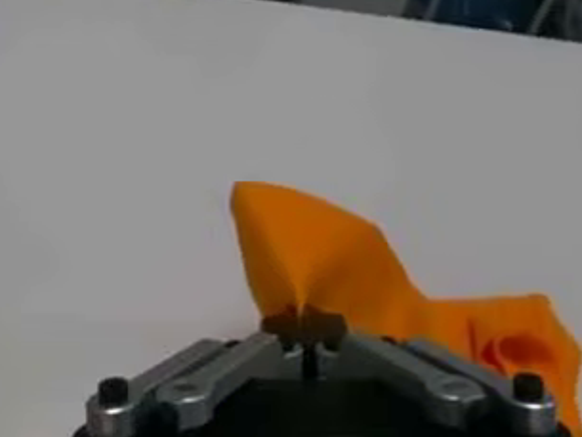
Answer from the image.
I want to know how far the spot at pixel (239, 174) is from the camera. Give it in centimetres.
44.9

I want to know how far the spot at pixel (124, 336) is from the camera. Give it in centimetres.
35.2

I want to know how far the spot at pixel (153, 113) is from the camera. Give it in centimetres.
47.2

I want to know how far the spot at pixel (338, 187) is from the camera. Give it in centimetres.
46.1

I want to know how far the spot at pixel (478, 281) is from the camera. Give it in centimetres.
43.2

I want to know how far the spot at pixel (23, 361) is from the camera. Give it in centimetres.
33.1

How far do you reckon the spot at pixel (124, 336) is from the spot at pixel (119, 243) in centimetres?
6.5

